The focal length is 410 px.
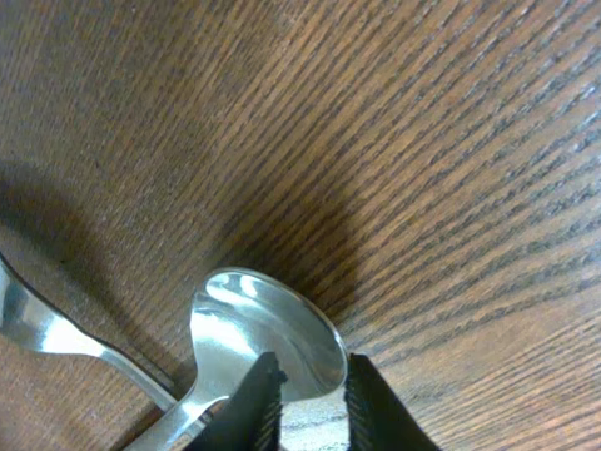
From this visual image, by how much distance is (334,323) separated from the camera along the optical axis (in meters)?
0.107

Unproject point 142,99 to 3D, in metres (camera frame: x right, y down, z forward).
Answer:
(-0.039, -0.031, 0.101)

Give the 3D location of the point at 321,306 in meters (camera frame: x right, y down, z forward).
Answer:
(0.005, 0.021, 0.106)

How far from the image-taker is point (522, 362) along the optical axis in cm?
9.4

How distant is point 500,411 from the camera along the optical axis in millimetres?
100

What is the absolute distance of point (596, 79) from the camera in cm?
7.0

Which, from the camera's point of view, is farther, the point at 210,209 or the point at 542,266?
the point at 210,209

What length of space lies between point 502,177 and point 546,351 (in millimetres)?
43

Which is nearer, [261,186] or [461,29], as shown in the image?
[461,29]

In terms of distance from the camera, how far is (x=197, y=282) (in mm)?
117

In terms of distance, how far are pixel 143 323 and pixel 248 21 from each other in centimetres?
9.5

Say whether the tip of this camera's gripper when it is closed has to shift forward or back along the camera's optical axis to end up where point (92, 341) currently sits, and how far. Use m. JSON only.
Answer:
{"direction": "forward", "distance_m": 0.034}

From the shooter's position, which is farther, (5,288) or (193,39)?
(5,288)

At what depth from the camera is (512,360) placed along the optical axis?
94 mm

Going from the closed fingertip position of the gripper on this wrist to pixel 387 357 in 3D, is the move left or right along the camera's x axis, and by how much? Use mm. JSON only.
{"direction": "right", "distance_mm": 20}

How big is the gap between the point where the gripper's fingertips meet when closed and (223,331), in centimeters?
2.6

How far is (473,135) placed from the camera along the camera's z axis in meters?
0.080

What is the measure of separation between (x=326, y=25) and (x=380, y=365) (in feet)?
0.271

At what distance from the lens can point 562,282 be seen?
8.4cm

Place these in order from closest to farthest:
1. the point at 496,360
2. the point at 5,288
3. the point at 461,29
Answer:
the point at 461,29
the point at 496,360
the point at 5,288

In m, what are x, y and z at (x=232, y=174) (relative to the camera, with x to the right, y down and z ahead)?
(-0.017, -0.013, 0.101)

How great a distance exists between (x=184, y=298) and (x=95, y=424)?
0.273 feet

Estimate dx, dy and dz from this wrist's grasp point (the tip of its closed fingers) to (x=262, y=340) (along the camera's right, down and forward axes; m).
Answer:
(-0.012, -0.006, 0.008)

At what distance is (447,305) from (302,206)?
4.1 centimetres

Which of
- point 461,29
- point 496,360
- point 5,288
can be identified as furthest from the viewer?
point 5,288

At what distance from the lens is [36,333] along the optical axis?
12.4 centimetres
